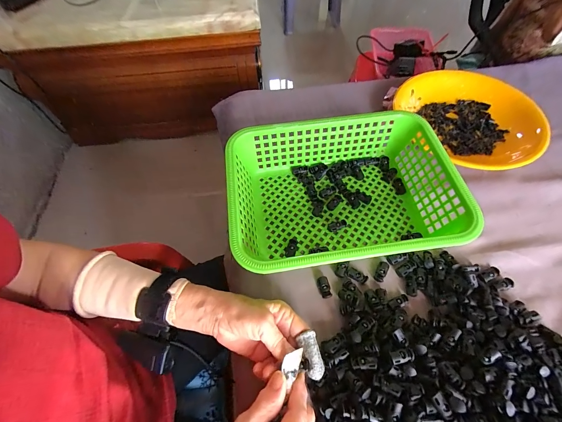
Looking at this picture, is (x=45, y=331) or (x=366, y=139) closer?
(x=45, y=331)

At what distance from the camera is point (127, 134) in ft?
3.586

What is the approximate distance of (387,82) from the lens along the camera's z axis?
56.2 cm

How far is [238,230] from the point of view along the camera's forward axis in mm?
309

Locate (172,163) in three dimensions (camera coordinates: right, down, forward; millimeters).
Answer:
(-518, -227, 1243)

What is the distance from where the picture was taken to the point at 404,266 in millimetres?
356

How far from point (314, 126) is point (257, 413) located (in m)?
0.353

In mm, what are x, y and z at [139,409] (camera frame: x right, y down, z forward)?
(-155, 217, 284)

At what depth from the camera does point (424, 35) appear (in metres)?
0.934

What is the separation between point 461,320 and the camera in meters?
0.306

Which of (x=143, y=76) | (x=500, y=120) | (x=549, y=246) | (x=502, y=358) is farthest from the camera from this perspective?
(x=143, y=76)

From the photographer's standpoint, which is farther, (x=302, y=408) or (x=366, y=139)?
(x=366, y=139)

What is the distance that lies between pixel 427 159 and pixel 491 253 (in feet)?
0.514

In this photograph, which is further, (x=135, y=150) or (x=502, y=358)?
(x=135, y=150)

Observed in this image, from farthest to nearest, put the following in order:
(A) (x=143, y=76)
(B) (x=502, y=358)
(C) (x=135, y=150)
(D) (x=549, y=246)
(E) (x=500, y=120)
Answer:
(C) (x=135, y=150), (A) (x=143, y=76), (E) (x=500, y=120), (D) (x=549, y=246), (B) (x=502, y=358)

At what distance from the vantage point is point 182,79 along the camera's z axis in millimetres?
892

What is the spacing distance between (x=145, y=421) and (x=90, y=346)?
10.5cm

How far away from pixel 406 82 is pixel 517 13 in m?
0.444

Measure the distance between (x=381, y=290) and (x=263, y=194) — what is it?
0.219m

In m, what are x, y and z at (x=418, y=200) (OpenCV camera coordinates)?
(0.207, -0.015, 0.393)

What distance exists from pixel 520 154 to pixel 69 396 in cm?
64.3

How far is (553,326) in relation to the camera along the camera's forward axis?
1.031 feet

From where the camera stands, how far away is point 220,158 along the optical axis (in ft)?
4.108
